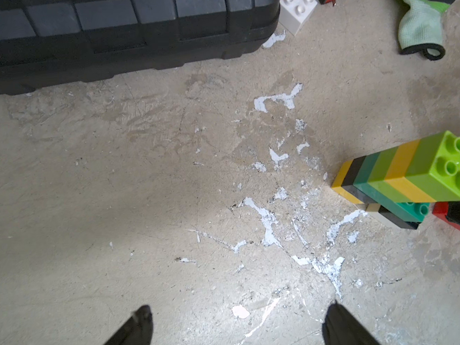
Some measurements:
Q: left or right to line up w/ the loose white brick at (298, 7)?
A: right
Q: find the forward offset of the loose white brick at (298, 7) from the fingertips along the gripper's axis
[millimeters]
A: 236
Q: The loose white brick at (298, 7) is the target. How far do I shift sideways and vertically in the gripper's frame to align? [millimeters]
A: 57 right; 134 up
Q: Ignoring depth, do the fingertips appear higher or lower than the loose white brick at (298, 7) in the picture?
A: lower
